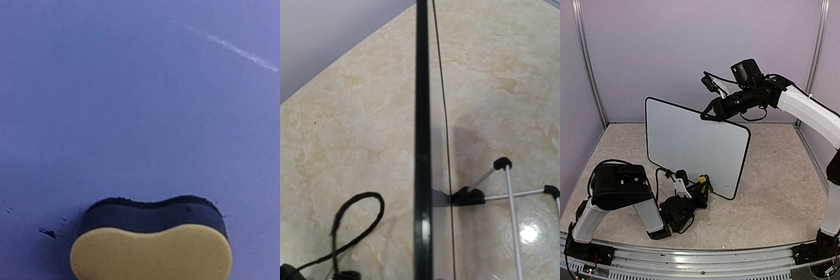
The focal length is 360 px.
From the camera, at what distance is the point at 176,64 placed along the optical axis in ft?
0.290

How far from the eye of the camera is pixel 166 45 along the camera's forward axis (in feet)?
0.285

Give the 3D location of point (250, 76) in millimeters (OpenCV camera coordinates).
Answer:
(28, -16, 90)

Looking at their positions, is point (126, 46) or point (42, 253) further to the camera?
point (42, 253)

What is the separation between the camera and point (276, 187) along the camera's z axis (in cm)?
10.1

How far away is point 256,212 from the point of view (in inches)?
4.09

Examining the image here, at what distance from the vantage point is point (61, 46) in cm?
8.7

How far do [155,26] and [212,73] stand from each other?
1.9 cm

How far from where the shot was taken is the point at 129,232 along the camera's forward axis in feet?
0.274

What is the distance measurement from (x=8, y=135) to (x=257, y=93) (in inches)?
2.67

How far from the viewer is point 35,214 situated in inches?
4.08

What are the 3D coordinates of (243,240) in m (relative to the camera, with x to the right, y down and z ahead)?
(0.032, 0.032, 0.107)

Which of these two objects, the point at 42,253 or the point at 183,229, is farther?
the point at 42,253

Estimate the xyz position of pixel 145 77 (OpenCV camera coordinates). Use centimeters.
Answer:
(0.1, -1.6, 9.0)

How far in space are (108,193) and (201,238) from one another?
0.031 m

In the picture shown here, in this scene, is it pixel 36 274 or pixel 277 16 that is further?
pixel 36 274

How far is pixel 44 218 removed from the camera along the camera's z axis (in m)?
0.104

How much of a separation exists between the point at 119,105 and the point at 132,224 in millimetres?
30

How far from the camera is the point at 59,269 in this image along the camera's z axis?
0.111 meters

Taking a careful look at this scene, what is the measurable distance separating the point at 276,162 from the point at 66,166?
0.193 ft
